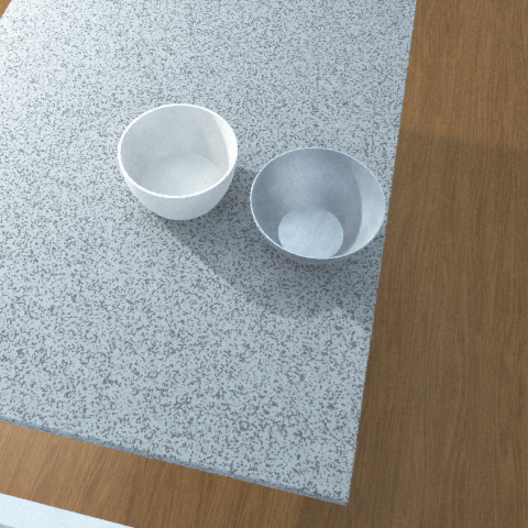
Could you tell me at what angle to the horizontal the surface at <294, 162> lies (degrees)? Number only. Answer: 70
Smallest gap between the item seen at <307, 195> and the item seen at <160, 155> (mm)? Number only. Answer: 36
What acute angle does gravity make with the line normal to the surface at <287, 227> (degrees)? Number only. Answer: 0
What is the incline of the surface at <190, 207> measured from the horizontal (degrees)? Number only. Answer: 80
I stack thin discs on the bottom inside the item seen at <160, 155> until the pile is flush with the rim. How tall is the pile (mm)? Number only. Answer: 84
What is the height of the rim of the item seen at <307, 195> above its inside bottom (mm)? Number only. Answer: 84
